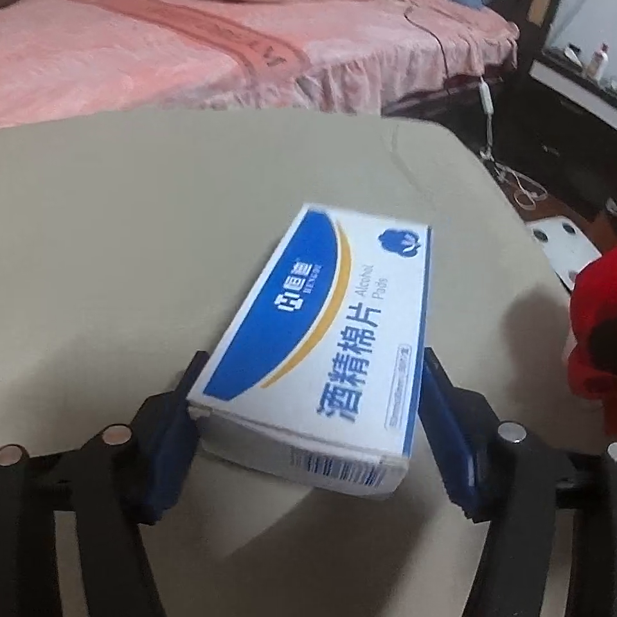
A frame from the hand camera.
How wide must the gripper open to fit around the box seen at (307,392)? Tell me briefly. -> Approximately 53 mm.
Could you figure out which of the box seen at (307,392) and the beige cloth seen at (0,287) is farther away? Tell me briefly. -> I'd go with the beige cloth.
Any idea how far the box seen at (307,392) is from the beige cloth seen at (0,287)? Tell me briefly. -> Approximately 158 mm.
